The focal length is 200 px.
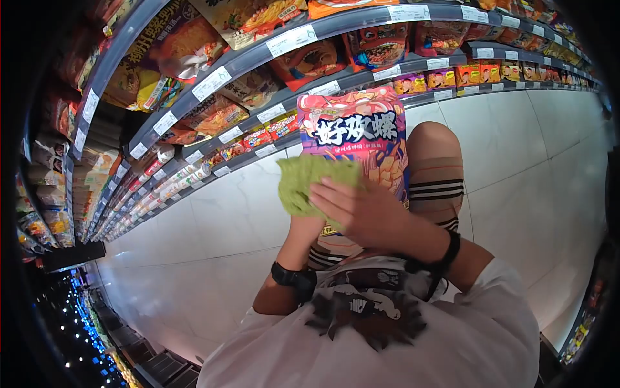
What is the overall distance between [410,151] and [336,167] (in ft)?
0.671

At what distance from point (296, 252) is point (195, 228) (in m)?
1.180

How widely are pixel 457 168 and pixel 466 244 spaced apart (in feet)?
0.606

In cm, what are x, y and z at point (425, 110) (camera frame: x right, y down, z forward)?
(50.5, -41.1, 78.0)

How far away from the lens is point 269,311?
33.3 cm

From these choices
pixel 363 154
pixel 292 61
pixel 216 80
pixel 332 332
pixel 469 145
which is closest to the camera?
pixel 332 332

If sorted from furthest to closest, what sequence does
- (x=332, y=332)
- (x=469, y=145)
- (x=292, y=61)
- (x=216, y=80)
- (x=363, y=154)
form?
1. (x=469, y=145)
2. (x=292, y=61)
3. (x=216, y=80)
4. (x=363, y=154)
5. (x=332, y=332)

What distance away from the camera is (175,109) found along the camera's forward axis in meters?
0.365

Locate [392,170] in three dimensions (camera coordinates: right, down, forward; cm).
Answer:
(11.9, -4.4, 30.9)

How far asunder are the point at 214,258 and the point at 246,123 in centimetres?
95.2

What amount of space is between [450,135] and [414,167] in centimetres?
12.7

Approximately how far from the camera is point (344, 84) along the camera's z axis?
21.23 inches

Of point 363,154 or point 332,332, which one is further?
point 363,154

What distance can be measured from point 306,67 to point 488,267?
0.623m

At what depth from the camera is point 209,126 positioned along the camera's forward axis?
55.8 cm

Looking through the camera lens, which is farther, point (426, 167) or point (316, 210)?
point (426, 167)

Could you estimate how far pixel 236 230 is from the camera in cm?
105.6

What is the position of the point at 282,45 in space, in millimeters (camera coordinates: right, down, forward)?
(-72, -296, 299)

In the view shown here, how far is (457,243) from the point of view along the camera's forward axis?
0.266 m

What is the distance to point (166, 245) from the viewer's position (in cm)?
125.0

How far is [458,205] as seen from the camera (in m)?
0.388

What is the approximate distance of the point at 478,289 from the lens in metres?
0.225

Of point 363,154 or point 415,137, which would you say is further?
point 415,137
